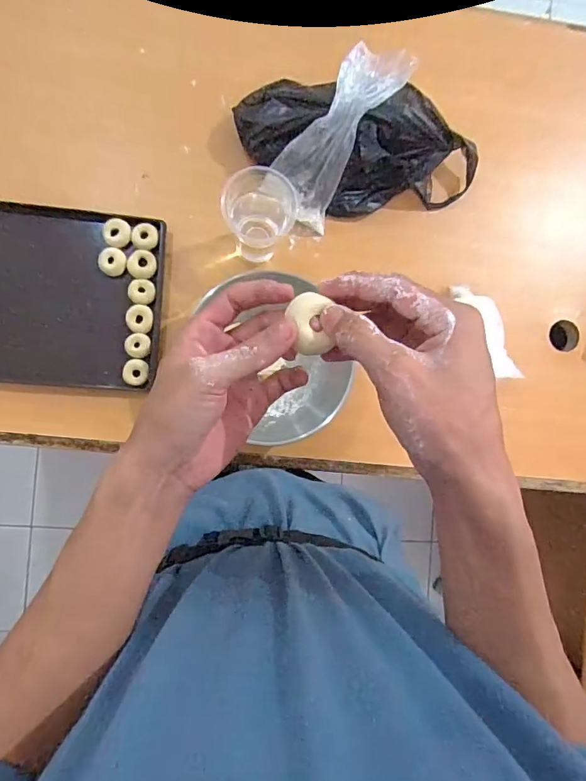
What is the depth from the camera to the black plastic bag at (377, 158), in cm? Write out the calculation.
Edge pixels: (242, 148), (478, 154)
True size parallel to the image plane ≈ 32.6 cm
Apparent size = √((478 - 242)² + (154 - 148)²) = 236 px
Focal length ≈ 460 px
Distance from the camera = focal length × true size / apparent size = 460 × 32.6 / 236 = 63.5 cm
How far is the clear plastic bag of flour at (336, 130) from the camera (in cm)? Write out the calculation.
Edge pixels: (397, 52), (300, 226)
True size parallel to the image plane ≈ 26.3 cm
Apparent size = √((397 - 300)² + (226 - 52)²) = 199 px
Distance from the camera = focal length × true size / apparent size = 460 × 26.3 / 199 = 60.8 cm
